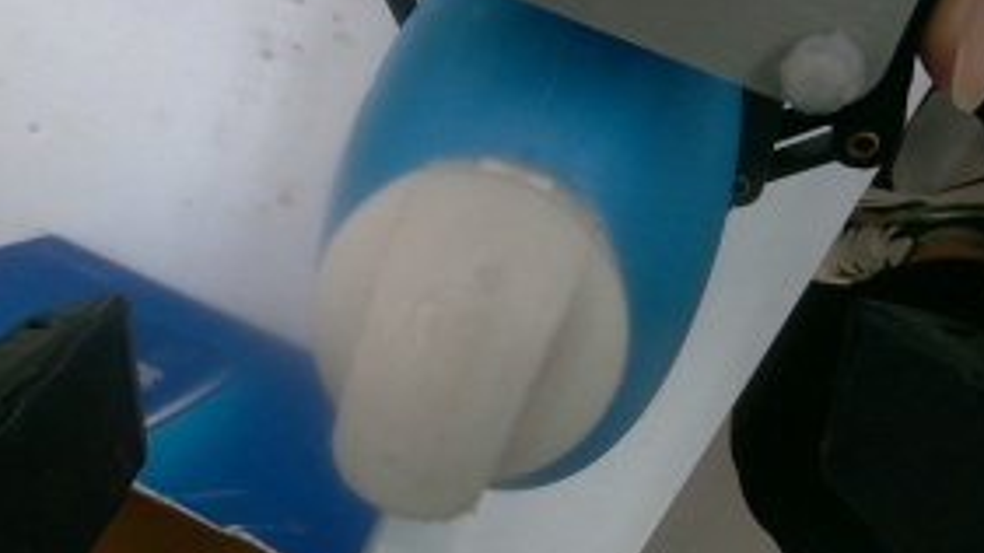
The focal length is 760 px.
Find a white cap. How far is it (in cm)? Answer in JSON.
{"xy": [470, 334], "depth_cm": 5.6}
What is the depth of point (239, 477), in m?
0.303
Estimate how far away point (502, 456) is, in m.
0.060
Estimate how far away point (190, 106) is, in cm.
41.2
